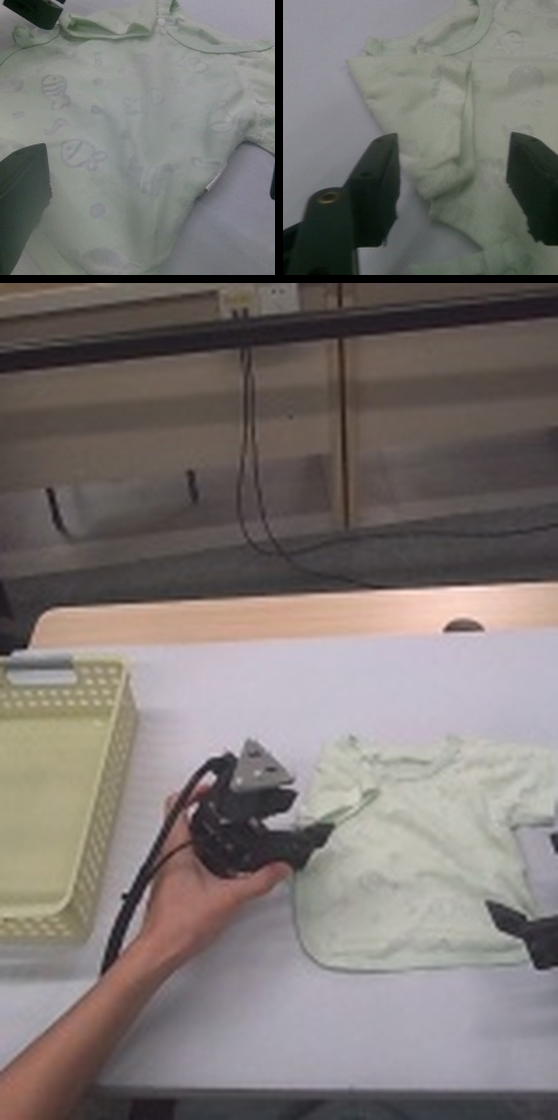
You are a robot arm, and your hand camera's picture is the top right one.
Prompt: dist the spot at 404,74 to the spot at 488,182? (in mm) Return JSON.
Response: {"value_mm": 84}

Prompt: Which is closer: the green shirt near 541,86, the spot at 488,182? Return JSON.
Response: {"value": "spot at 488,182"}

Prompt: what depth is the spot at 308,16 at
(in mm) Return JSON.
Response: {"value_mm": 214}

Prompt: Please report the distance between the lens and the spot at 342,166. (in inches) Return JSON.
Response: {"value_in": 5.5}

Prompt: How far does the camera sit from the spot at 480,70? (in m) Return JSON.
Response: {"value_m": 0.164}

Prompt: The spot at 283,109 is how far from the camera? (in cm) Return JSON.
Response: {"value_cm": 16.2}

